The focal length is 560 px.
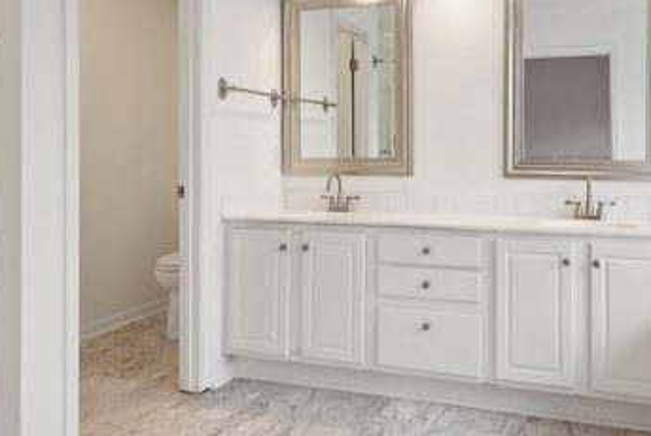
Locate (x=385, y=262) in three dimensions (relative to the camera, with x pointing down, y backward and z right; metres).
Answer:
(0.19, -2.47, 0.27)

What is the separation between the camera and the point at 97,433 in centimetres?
243

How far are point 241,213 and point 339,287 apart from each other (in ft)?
2.09

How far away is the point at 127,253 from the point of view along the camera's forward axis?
3.90 m

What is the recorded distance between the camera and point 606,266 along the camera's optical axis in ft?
6.69

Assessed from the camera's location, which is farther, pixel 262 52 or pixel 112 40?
pixel 112 40

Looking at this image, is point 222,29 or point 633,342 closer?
point 633,342

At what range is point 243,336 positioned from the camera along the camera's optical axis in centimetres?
281

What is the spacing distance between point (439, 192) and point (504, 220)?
46 centimetres

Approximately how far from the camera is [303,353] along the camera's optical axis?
267cm

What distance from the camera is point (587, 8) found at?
238cm

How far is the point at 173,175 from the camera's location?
4210mm

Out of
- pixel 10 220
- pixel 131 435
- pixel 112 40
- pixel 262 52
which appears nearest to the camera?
pixel 10 220

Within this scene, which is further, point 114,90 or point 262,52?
point 114,90

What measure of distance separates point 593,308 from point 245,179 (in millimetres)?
1739

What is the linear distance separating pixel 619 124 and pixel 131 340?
2.90 metres

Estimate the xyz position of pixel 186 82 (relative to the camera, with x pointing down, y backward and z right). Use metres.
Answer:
(-0.61, -2.61, -0.60)

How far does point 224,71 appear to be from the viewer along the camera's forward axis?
273 cm

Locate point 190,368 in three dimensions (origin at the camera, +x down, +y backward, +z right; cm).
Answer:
(65, -274, -57)

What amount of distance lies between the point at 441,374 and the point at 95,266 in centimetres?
227

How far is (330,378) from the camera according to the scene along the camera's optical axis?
8.94 ft

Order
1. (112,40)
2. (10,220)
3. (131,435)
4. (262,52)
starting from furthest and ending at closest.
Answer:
(112,40) → (262,52) → (131,435) → (10,220)

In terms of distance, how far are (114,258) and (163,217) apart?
0.47 m
